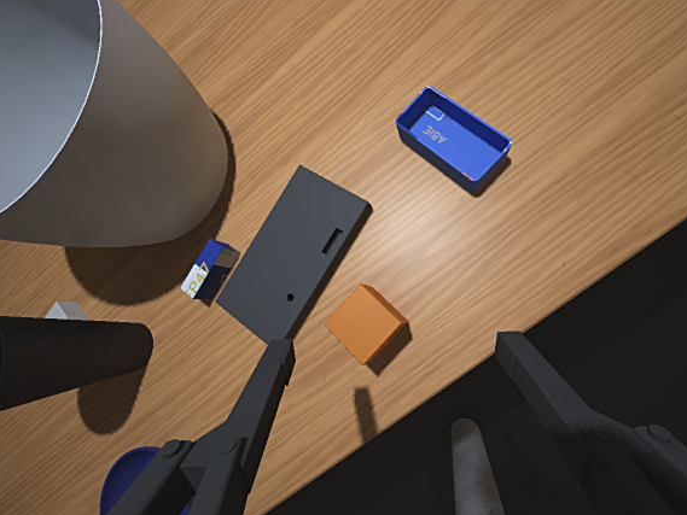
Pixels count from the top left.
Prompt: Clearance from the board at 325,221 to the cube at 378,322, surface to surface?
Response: about 3 cm

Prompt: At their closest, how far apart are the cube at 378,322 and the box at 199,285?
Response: about 12 cm

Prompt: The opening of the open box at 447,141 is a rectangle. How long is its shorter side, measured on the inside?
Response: about 4 cm

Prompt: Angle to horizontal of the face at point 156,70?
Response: about 87°

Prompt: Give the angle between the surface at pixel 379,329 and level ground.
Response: about 0°

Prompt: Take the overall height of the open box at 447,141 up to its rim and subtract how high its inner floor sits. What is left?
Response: about 2 cm

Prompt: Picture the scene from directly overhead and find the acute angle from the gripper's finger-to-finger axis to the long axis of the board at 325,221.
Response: about 55°

